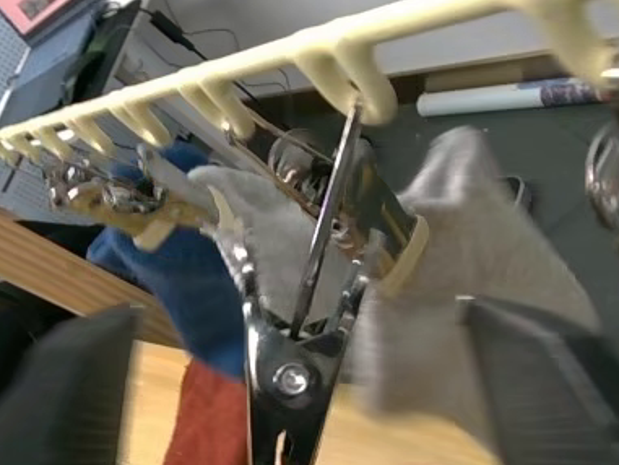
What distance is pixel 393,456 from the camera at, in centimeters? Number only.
35.3
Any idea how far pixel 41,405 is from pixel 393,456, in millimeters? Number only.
309
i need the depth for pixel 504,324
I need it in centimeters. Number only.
9.6
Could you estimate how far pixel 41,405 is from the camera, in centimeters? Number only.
7.3
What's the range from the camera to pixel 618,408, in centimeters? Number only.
7.3
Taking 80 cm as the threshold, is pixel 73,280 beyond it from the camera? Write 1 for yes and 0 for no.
0
